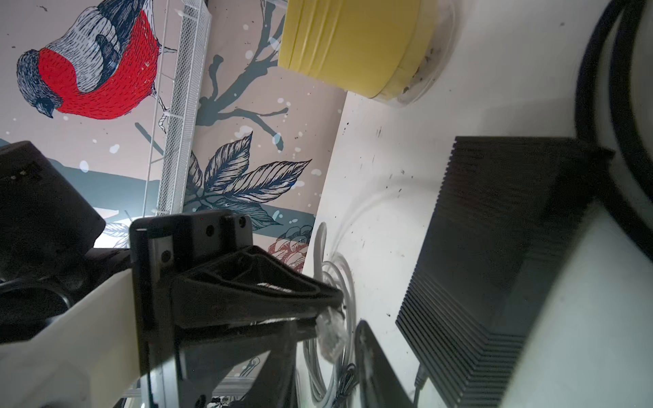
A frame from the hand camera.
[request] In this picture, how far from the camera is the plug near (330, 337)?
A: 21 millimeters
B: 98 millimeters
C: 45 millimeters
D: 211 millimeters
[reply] B
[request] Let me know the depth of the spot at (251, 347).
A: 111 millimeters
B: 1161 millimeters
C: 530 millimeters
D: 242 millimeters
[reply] A
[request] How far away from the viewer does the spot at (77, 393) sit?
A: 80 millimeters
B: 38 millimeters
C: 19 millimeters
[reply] A
